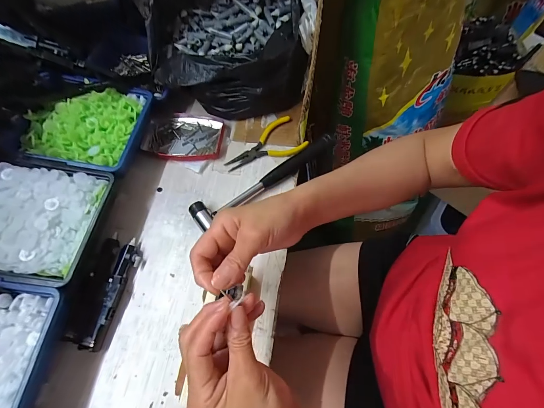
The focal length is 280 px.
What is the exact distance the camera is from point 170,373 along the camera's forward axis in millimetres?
303

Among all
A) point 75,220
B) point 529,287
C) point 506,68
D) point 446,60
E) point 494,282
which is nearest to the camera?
point 529,287

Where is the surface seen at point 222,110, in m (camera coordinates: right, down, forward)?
(-0.079, -0.148, 0.441)

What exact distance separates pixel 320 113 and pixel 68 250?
0.73m

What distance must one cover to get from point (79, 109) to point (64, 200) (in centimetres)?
13.4

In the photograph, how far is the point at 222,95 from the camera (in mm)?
420

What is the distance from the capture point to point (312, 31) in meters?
0.42

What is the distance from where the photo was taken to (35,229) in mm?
325

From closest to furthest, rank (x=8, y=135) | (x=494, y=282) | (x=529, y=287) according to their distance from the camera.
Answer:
(x=529, y=287), (x=494, y=282), (x=8, y=135)

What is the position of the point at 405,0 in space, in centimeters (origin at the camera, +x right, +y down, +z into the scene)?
(19.5, -29.8, 40.7)

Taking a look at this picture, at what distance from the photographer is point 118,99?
398mm

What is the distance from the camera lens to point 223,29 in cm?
44.3

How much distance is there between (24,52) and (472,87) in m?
1.11

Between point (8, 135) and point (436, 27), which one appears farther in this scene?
point (436, 27)

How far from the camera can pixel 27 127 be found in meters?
0.38

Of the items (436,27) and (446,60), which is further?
(446,60)

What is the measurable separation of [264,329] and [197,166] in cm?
24.7

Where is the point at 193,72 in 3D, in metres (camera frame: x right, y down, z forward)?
(-0.110, -0.183, 0.385)

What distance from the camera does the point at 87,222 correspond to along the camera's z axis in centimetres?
33.4

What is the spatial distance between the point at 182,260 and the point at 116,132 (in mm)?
197

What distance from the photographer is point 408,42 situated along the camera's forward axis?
458 millimetres

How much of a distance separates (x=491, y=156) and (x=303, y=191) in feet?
0.52

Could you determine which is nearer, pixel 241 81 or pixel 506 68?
pixel 241 81
